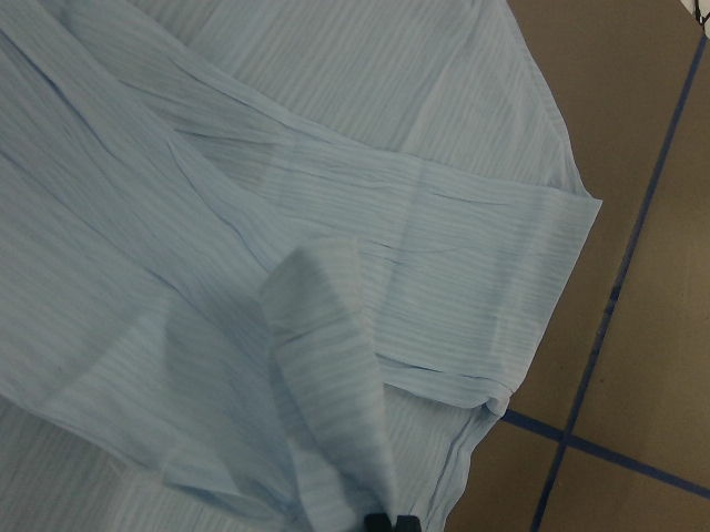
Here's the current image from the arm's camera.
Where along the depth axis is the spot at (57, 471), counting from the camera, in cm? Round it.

roughly 24 cm

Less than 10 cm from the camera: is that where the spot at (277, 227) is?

no

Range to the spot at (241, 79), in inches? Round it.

roughly 11 in

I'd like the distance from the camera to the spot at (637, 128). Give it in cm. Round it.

roughly 44 cm

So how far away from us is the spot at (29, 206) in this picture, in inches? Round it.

roughly 9 in

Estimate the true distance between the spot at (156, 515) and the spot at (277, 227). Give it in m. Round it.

roughly 0.16 m

